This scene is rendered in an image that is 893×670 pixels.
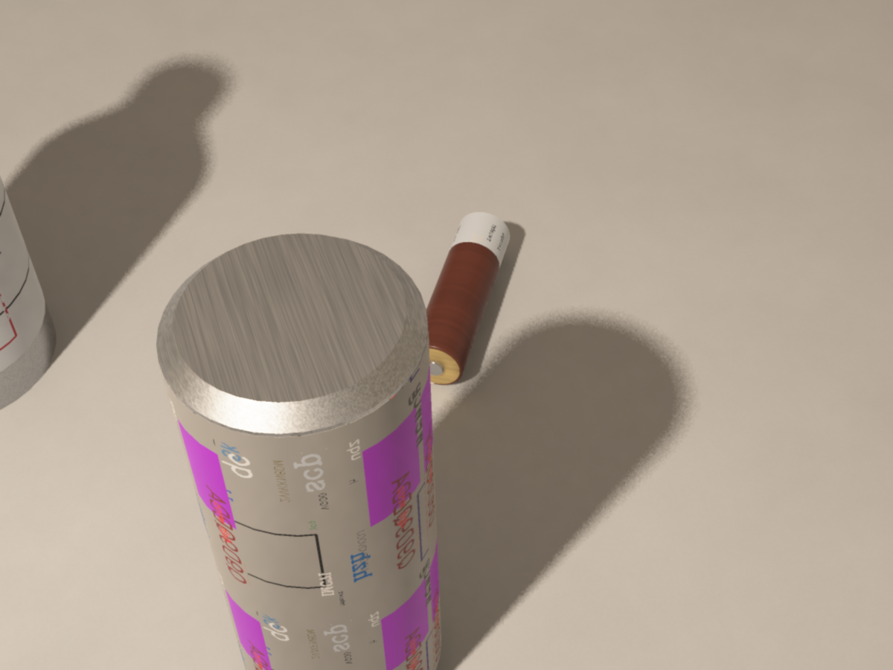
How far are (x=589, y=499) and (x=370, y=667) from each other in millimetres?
102

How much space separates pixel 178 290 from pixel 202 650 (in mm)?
132

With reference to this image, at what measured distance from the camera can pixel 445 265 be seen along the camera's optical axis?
42.1 centimetres

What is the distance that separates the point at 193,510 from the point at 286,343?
0.152 meters

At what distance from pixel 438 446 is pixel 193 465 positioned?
0.472ft

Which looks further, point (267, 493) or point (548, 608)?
point (548, 608)

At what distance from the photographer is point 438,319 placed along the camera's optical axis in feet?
1.311

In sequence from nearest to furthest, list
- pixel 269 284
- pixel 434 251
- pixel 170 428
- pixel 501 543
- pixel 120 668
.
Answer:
pixel 269 284 → pixel 120 668 → pixel 501 543 → pixel 170 428 → pixel 434 251

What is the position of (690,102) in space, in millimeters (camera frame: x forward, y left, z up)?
(503, -98, 93)

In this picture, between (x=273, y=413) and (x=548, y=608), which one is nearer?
(x=273, y=413)

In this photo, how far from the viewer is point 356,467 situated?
9.48 inches

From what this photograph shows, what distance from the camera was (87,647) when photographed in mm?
344

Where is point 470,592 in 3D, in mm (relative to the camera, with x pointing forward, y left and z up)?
(353, -7, -72)

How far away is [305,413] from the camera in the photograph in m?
0.228

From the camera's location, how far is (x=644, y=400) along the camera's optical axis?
399mm

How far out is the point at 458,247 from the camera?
42.4 centimetres

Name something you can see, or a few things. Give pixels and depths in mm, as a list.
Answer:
- can (311, 450): 232 mm

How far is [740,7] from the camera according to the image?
54.7cm
